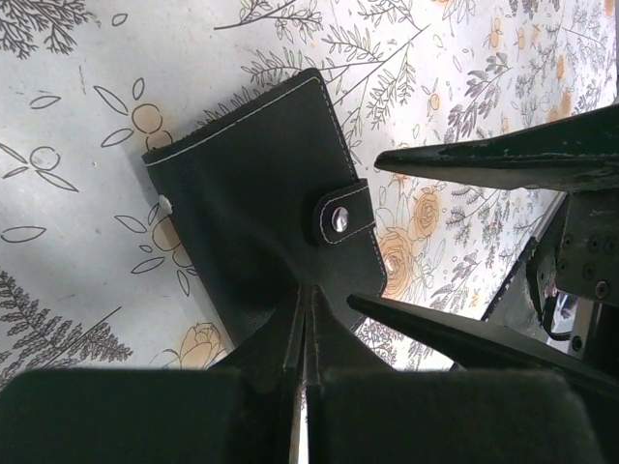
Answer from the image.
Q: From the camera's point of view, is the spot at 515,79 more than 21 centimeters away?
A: yes
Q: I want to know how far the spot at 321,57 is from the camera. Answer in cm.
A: 17.7 centimeters
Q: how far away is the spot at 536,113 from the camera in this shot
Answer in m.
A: 0.347 meters
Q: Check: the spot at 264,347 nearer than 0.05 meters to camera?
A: no
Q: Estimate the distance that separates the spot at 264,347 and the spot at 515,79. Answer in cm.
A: 31.3 centimeters
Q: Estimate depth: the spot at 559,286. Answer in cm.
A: 15.9 centimeters
